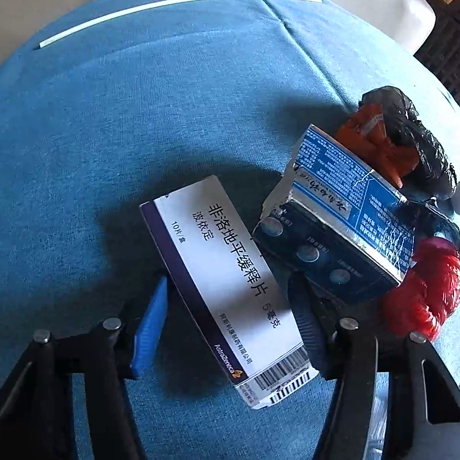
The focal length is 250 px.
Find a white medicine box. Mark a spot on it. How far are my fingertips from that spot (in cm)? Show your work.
Where the fingertips would meet: at (227, 277), depth ≈ 13.1 cm
White medicine box: at (228, 279), depth ≈ 10.1 cm
Forward = object depth - fingertip depth = 10.1 - 13.1 = -3.0 cm
Right of the fingertips ≈ 0.1 cm
Down from the fingertips ≈ -0.7 cm
Distance = √(forward² + right² + down²) = √((-3.0)² + 0.1² + (-0.7)²) = 3.1 cm
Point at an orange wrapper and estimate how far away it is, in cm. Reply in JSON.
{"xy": [377, 137], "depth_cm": 14.5}
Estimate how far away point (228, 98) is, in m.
0.168
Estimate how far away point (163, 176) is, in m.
0.134
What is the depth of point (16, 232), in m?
0.105
